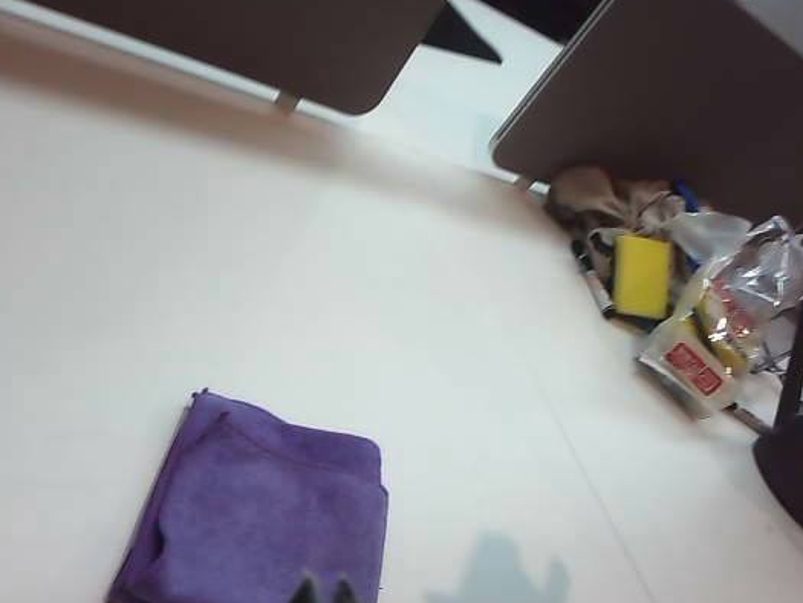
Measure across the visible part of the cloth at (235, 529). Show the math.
Actual size ≈ 14.9 cm
Endpoints: (146, 502), (380, 574)
Apparent size = √((380 - 146)² + (574 - 502)²) = 245 px
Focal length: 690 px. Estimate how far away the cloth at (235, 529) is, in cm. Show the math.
Distance = focal length · actual size / apparent size = 690 · 14.9 / 245 = 42.0 cm
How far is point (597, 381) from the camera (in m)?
0.787
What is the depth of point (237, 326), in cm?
53.4
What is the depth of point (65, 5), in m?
0.609
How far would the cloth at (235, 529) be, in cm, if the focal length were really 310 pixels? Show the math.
Distance = focal length · actual size / apparent size = 310 · 14.9 / 245 = 18.9 cm
